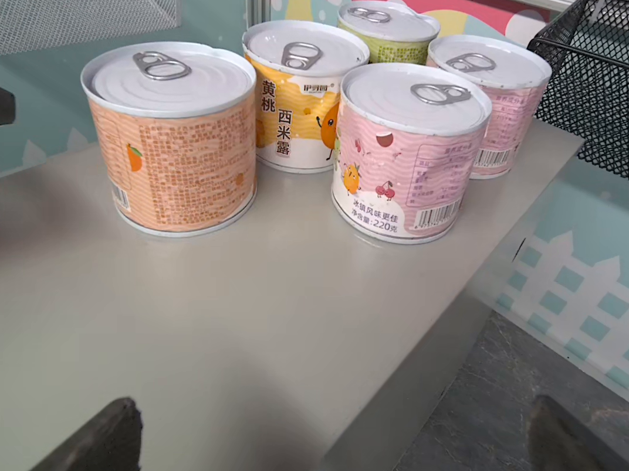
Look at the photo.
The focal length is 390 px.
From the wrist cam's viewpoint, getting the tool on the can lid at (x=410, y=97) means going up.
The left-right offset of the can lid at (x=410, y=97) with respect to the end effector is 4cm to the right.
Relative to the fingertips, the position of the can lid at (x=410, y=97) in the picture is higher.
